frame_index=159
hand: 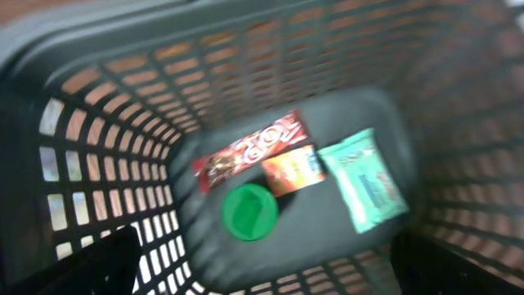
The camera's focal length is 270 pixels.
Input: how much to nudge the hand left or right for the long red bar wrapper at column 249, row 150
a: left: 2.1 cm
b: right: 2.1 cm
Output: a: left: 2.1 cm
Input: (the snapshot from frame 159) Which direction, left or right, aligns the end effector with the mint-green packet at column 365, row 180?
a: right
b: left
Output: a: right
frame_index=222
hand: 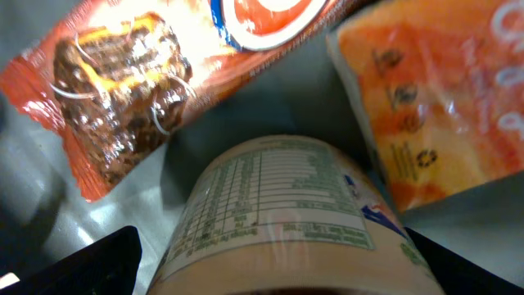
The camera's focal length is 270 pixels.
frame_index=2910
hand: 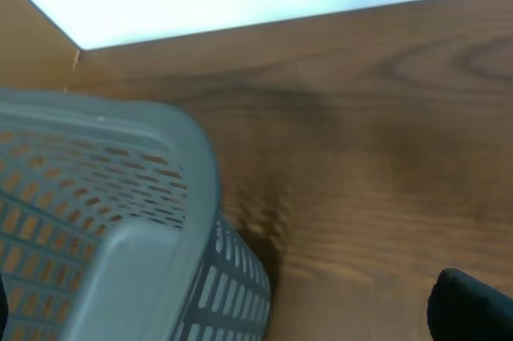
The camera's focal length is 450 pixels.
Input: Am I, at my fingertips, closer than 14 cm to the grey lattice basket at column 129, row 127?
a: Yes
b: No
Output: b: No
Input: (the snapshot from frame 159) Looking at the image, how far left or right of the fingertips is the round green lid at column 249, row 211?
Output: left: 1.6 cm
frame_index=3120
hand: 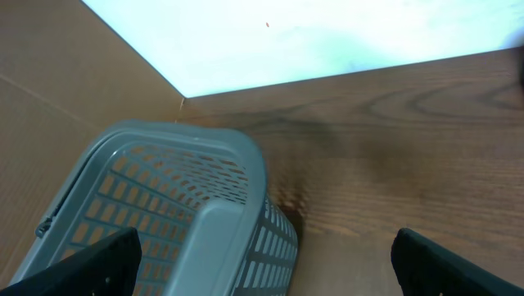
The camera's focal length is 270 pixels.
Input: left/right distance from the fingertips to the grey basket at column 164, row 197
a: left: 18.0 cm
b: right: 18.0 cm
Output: a: left: 18.0 cm
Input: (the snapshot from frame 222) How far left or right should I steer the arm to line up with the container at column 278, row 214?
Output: right: 0.4 cm
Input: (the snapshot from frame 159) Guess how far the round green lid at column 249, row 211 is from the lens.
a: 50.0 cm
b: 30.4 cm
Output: b: 30.4 cm
